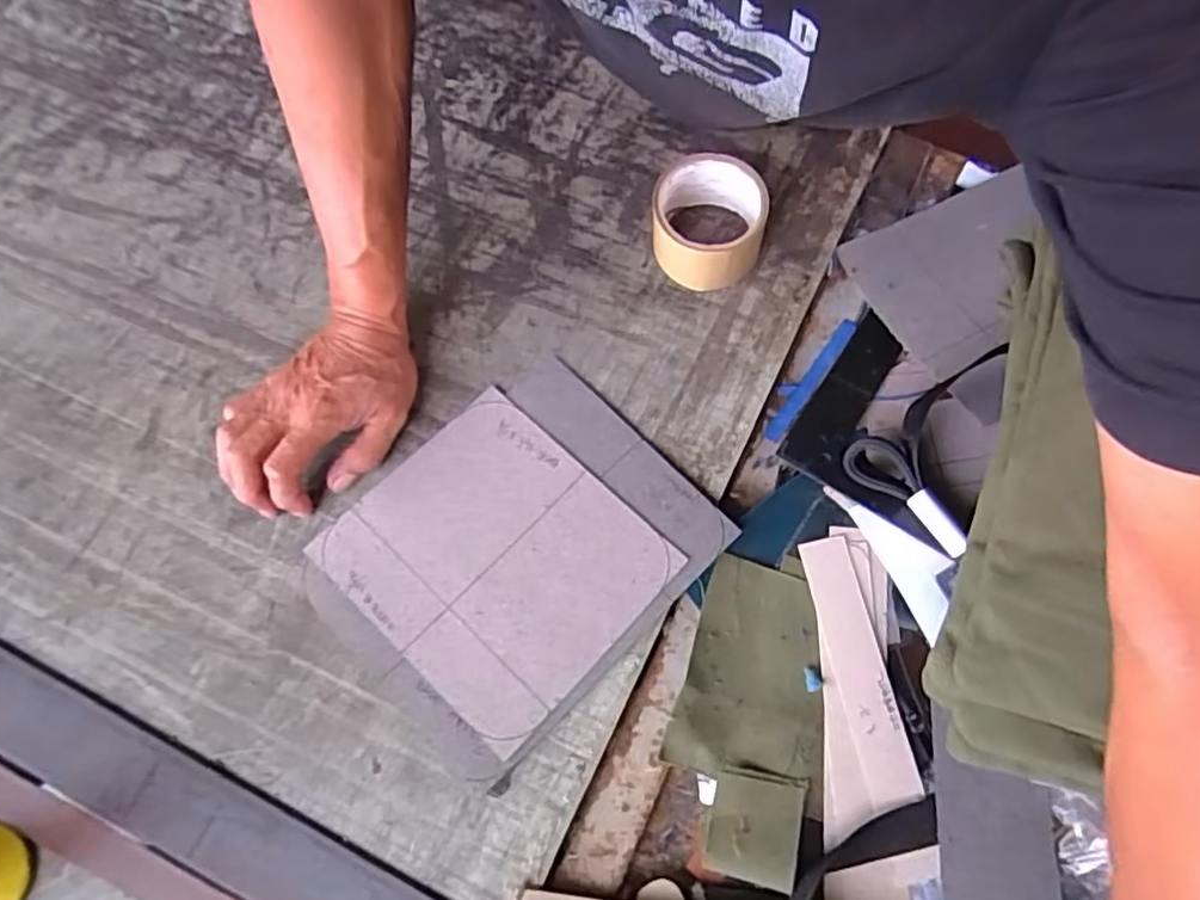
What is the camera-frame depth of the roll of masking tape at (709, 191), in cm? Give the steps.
Opposite edges: (708, 152), (708, 292)
Physical size across the line of sight: about 10.4 cm
Size in the image = 292 - 152 = 140 px
Focal length: about 720 px
Depth = focal length * physical size / size in the image = 720 * 10.4 / 140 = 53.5 cm
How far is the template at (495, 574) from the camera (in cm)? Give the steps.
Opposite edges: (389, 472), (595, 669)
Physical size across the line of sight: about 18.5 cm
Size in the image = sqrt((595 - 389)^2 + (669 - 472)^2) = 285 px
Depth = focal length * physical size / size in the image = 720 * 18.5 / 285 = 46.7 cm
